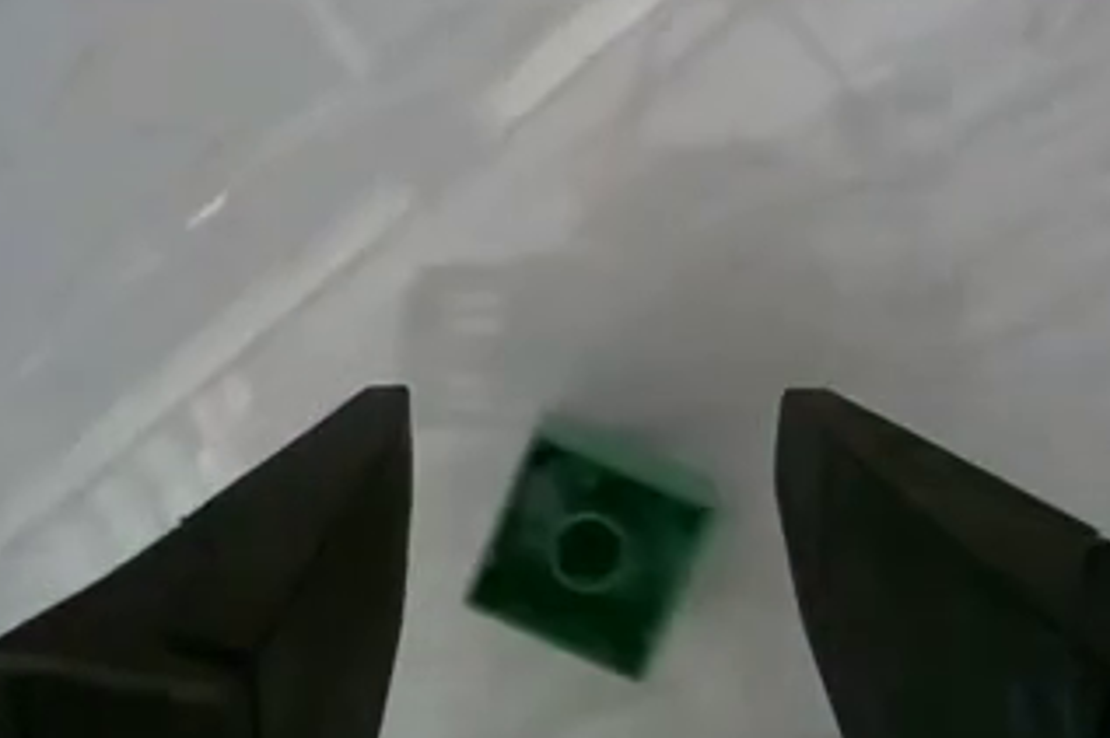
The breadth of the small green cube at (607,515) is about 32 millimeters.
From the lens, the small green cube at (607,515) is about 187 millimeters away.
